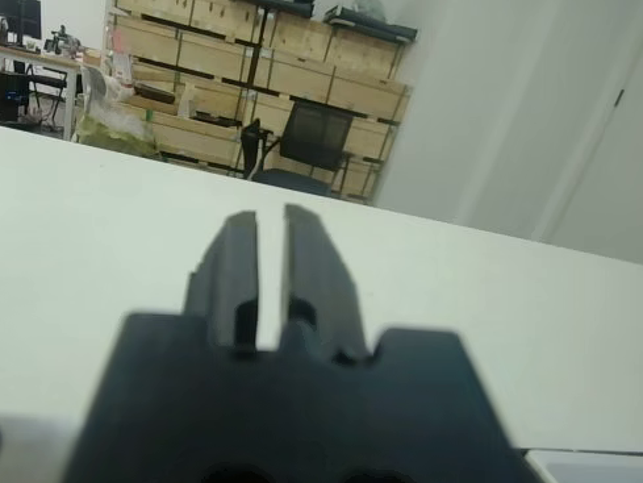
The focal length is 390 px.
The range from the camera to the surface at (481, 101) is 2.68 metres.
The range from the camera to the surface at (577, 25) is 2.57 metres.
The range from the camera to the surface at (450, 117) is 2.69 metres.
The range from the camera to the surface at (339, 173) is 2.55 metres.
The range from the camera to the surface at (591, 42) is 2.61 metres.
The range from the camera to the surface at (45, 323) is 0.20 metres.
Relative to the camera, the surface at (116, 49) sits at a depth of 2.13 metres.
